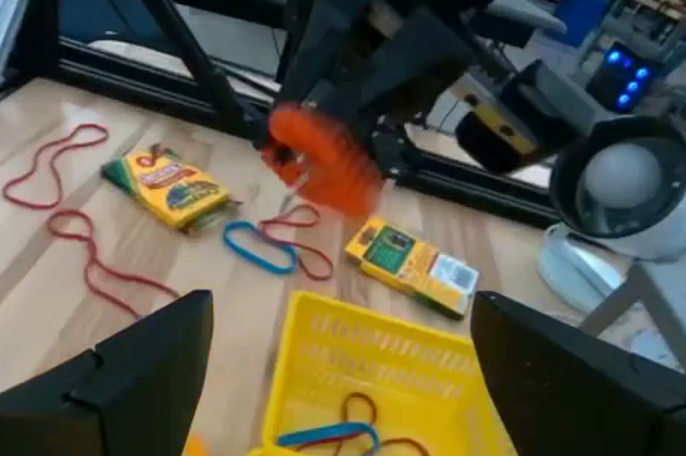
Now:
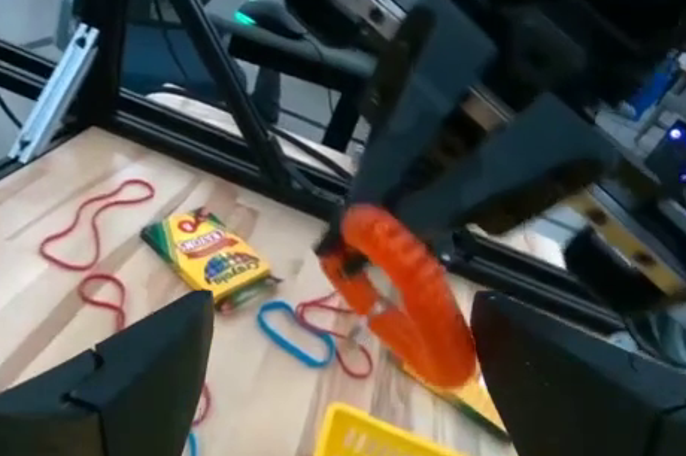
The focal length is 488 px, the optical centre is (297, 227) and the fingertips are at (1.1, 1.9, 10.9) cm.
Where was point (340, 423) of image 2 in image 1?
[305, 309]
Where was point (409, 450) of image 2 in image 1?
[370, 326]
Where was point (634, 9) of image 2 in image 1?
out of view
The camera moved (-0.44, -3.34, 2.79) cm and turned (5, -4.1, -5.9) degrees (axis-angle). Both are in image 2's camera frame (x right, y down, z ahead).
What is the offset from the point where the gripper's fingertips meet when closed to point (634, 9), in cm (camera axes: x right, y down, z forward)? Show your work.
In image 1: out of view, so can't triangulate
Depth ~ 13.8 cm
Right of the camera ~ 9.7 cm
Down from the camera ~ -6.2 cm
From the fingertips = (right, down, depth) - fingertips = (9.7, -6.2, 13.8) - (1.1, 1.9, 10.9) = (8.6, -8.1, 2.9) cm
Between the fingers? no
